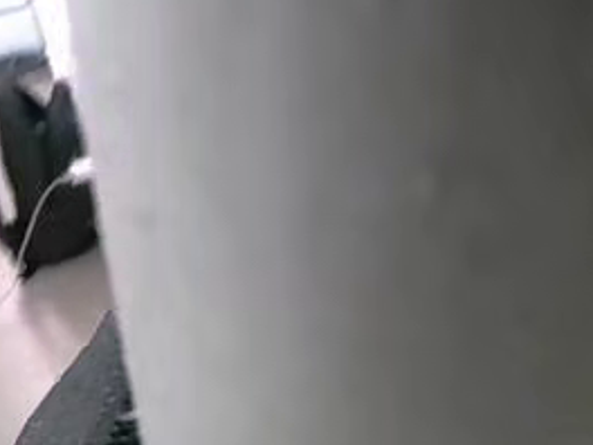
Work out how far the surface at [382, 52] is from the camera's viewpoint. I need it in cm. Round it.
approx. 4 cm
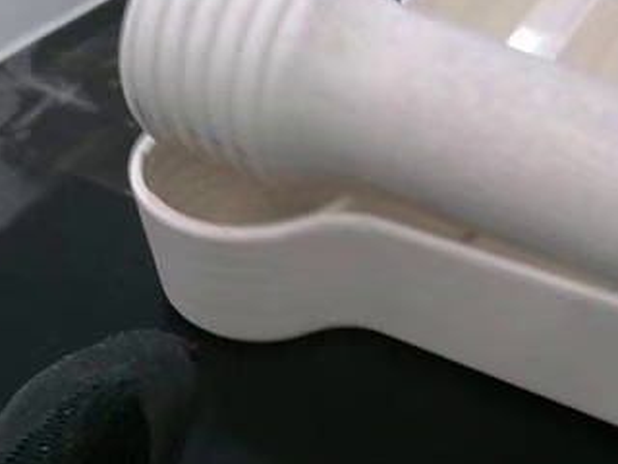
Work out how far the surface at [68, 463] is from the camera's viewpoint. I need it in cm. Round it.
approx. 7 cm
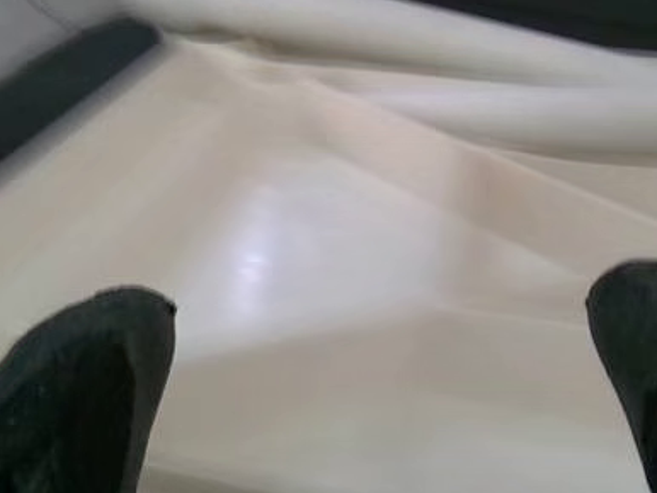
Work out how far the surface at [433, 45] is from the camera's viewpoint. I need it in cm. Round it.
approx. 32 cm
